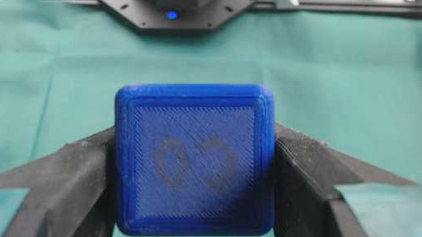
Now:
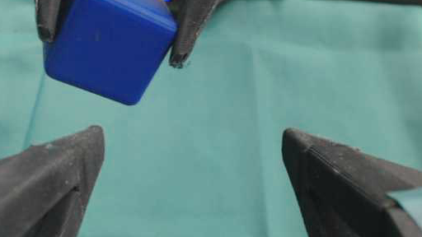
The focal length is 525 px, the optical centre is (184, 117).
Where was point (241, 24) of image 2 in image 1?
[251, 41]
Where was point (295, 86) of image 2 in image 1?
[308, 108]
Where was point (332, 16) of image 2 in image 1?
[345, 32]
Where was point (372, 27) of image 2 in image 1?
[388, 43]
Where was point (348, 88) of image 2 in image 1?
[363, 109]
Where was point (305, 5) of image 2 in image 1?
[317, 20]
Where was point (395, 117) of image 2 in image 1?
[413, 140]
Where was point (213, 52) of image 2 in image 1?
[222, 71]
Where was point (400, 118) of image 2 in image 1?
[419, 142]
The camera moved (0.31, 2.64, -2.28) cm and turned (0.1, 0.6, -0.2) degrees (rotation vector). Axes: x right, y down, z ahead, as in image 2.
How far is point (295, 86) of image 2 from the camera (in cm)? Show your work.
Same point in image 1: (308, 108)
Lens distortion: small
With the camera's turn undone = (308, 108) rotated by (-0.1, -0.6, 0.2) degrees = (302, 109)
Parallax in y = 109 - 86 = 23 px
Pixels from centre = 109 - 117 = -8 px
Depth = (focal length * move down - pixels from centre * move ahead) / parallax = (525 * 2.64 - (-8) * (-2.28)) / 23 = (1386 - 18.24) / 23 = 1367.76 / 23 = 59.5 cm
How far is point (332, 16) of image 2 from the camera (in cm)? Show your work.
Same point in image 1: (345, 32)
Lens distortion: small
With the camera's turn undone = (345, 32) rotated by (-0.1, -0.6, 0.2) degrees = (339, 34)
Parallax in y = 34 - 16 = 18 px
Pixels from centre = 34 - 117 = -83 px
Depth = (focal length * move down - pixels from centre * move ahead) / parallax = (525 * 2.64 - (-83) * (-2.28)) / 18 = (1386 - 189.24) / 18 = 1196.76 / 18 = 66.5 cm
